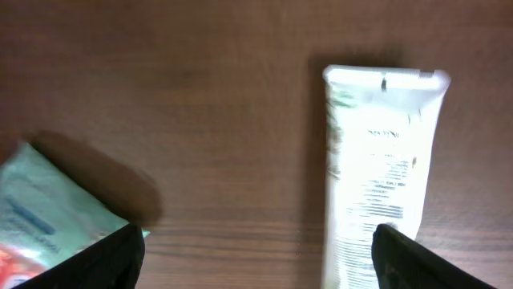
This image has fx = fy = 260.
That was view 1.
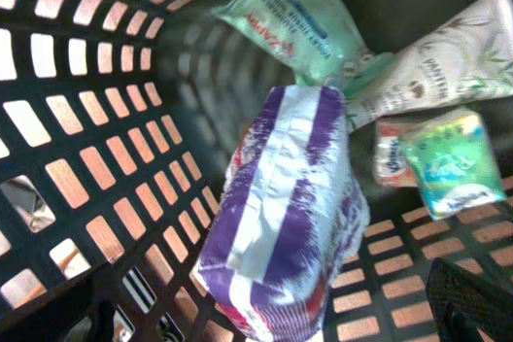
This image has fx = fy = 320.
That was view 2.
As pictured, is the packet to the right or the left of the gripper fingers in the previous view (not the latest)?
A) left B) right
A
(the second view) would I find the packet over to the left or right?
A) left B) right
B
